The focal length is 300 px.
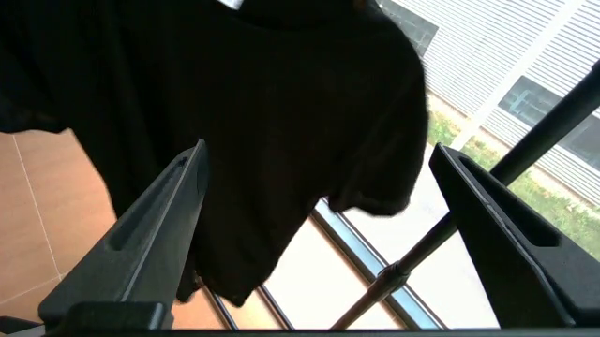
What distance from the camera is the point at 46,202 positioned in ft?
3.865

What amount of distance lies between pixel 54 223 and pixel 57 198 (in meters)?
0.112

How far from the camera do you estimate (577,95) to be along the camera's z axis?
0.250m

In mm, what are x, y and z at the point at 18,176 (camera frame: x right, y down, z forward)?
(-1119, 28, 1218)

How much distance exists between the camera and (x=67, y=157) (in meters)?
1.325

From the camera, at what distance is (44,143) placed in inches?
52.87

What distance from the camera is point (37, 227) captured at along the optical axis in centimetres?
111.0

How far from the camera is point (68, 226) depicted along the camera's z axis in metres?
1.140

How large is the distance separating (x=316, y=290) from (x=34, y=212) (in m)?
1.116

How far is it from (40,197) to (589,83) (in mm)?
1571

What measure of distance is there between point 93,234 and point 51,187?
29.7cm

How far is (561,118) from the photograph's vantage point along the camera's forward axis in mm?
265

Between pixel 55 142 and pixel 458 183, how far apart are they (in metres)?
1.695

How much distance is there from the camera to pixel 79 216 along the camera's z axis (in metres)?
1.173

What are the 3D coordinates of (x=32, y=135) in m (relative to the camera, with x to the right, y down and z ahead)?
(-1.188, -0.155, 1.362)

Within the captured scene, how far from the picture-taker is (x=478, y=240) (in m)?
0.111

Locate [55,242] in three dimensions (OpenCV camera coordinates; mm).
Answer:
(-866, 267, 1091)
